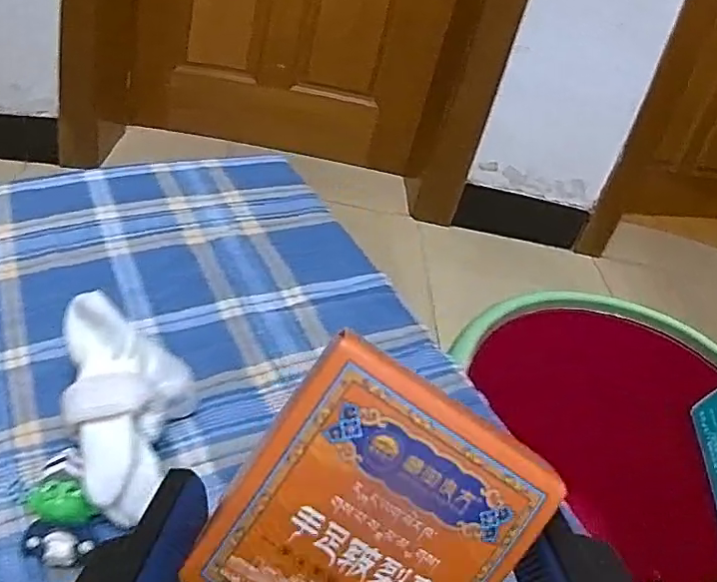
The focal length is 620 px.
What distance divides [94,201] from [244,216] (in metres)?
0.10

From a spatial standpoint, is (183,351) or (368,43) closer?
(183,351)

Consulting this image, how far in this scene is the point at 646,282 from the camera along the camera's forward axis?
155.9cm

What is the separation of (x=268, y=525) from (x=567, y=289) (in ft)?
4.74

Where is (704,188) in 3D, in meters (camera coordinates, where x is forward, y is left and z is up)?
(1.909, -1.221, 0.378)

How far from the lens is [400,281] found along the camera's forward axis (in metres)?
1.31

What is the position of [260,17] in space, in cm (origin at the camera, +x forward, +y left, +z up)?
(140.5, 24.3, 68.1)

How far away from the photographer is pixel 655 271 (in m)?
1.62

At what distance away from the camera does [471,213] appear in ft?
4.93

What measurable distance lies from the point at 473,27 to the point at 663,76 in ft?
1.53

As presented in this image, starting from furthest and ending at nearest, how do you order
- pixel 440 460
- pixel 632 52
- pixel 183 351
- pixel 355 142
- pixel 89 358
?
1. pixel 355 142
2. pixel 632 52
3. pixel 183 351
4. pixel 89 358
5. pixel 440 460

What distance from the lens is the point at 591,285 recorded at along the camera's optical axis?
1470 mm

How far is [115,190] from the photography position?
0.38m

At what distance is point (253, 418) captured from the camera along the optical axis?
0.27 m

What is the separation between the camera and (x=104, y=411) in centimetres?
20.9

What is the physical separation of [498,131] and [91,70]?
945 millimetres

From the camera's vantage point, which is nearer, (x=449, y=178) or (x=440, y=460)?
(x=440, y=460)
